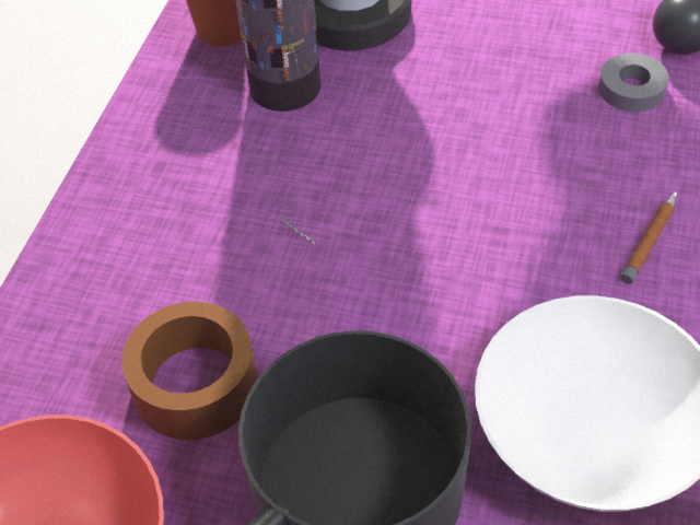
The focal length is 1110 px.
Between the spot at (36, 76) and the bowl at (594, 403), the more distant from the lens is the spot at (36, 76).
Between the marker at (648, 241) and the spot at (614, 499), the more distant from the lens is the marker at (648, 241).
Between the spot at (634, 408) and the spot at (163, 174), the more distant from the lens is the spot at (163, 174).
Between the spot at (685, 16) and the spot at (279, 393), the more distant from the lens is the spot at (685, 16).
The distance separating the bowl at (594, 403) and the spot at (279, 393) is roughly 10.3 inches.
From where the picture was taken, the pot at (356, 434) is about 35.8 inches away.
